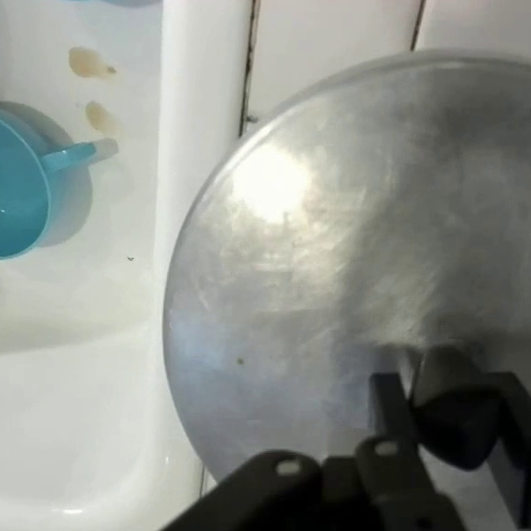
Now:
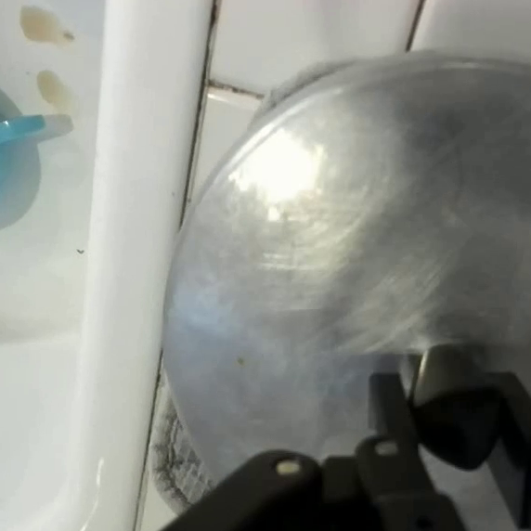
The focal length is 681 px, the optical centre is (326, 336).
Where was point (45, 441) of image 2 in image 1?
[115, 426]
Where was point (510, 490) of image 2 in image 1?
on the gripper
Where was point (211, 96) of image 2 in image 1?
[247, 129]
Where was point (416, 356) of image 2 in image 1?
moved
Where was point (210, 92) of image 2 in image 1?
[246, 126]
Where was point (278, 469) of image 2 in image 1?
on the gripper
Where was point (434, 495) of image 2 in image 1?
on the gripper
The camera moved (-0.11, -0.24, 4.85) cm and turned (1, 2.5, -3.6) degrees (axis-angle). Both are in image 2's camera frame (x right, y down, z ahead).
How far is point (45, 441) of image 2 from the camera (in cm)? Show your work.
Same point in image 1: (115, 426)
Lens distortion: small
With the camera's turn undone = (115, 426) rotated by (-1, -2.5, 3.6) degrees = (76, 425)
Disparity in x = 76 − 45 = 31 px
Pixels from centre = 76 − 326 = -250 px
Depth = (focal length × move right − pixels from centre × move ahead) / disparity = (681 × (-0.11) − (-250) × 4.85) / 31 = (-74.91 − (-1212.5)) / 31 = 1137.59 / 31 = 36.7 cm
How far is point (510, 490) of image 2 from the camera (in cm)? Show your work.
Same point in image 1: it moves with the camera, so can't triangulate
Depth by eye ≈ 14.6 cm
